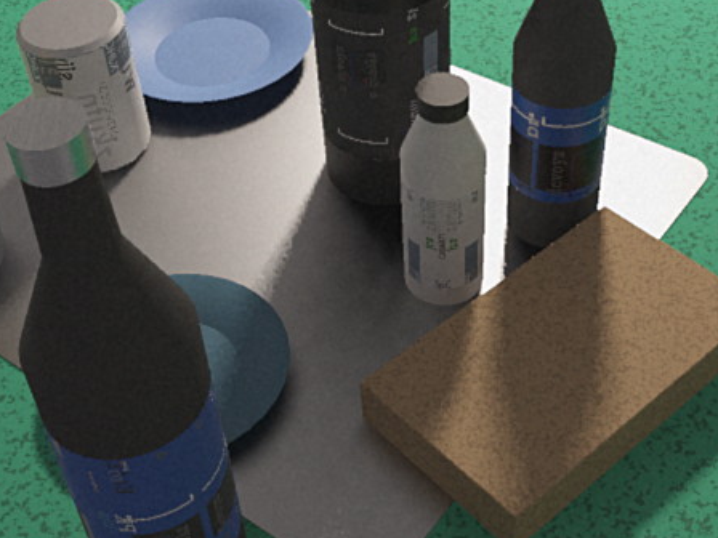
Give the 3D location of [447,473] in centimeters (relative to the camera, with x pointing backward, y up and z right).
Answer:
(-64.4, -10.8, 4.7)

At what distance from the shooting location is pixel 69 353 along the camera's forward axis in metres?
0.47

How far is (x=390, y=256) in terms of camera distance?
30.89 inches

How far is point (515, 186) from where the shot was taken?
0.77 m

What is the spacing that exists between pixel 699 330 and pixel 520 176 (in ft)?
0.48

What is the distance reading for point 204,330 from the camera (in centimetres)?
74.4

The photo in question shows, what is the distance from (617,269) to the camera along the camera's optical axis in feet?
2.37

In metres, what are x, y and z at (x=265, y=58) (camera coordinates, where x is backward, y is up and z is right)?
(-0.936, 0.165, -0.073)

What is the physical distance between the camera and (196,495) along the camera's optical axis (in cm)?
54.4

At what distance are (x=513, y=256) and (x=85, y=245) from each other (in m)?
0.39

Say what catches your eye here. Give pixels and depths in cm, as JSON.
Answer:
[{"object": "box", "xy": [558, 372], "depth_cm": 67.0}, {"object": "bottle", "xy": [561, 80], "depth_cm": 68.5}, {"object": "plate", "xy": [217, 39], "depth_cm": 95.7}]

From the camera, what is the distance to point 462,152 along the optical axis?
2.208ft

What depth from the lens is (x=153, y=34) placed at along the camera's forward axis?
3.151 feet
